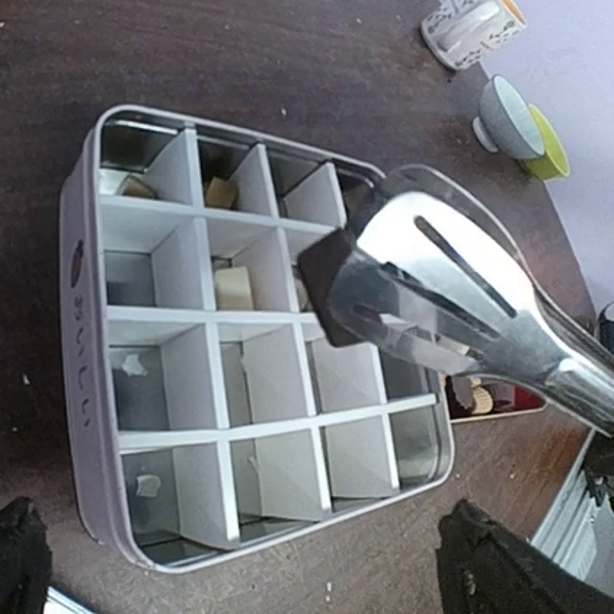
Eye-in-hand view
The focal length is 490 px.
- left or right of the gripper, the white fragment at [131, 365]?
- left
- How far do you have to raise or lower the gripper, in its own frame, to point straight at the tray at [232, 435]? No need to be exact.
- down 4 cm
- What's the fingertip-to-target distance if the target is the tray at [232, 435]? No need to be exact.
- 8 cm
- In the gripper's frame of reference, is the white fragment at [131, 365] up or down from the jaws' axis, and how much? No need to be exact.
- down 4 cm
